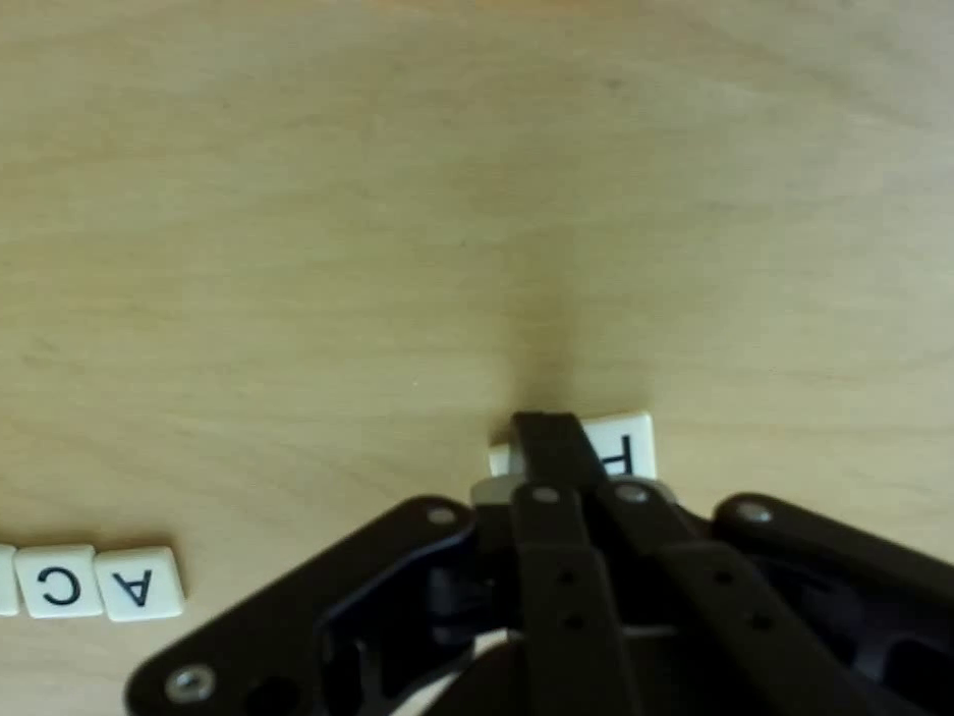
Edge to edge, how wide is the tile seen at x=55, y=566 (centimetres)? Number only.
1.9
